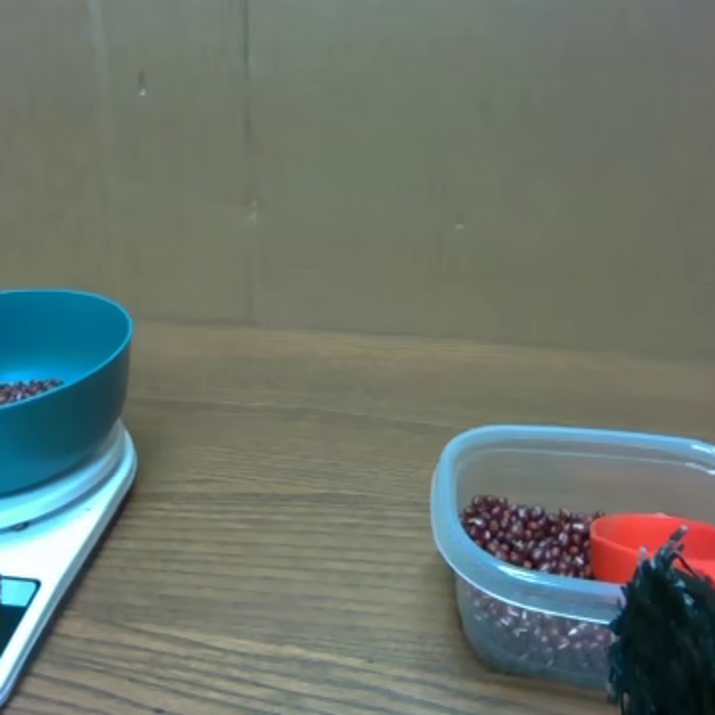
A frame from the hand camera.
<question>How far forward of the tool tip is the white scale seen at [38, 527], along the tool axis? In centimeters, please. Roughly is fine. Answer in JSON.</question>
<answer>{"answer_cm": 20}</answer>
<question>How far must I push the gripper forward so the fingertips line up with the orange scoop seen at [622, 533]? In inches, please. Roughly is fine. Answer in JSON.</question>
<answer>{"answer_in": 7}</answer>
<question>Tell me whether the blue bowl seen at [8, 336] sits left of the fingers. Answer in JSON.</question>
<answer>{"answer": true}</answer>
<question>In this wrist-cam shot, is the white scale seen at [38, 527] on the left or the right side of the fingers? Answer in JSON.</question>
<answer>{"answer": "left"}</answer>
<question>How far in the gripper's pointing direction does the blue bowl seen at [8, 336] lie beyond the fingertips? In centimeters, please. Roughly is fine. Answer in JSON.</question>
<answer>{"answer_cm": 33}</answer>
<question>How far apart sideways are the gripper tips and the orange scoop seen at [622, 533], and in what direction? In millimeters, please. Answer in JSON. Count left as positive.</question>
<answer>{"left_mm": -148}</answer>
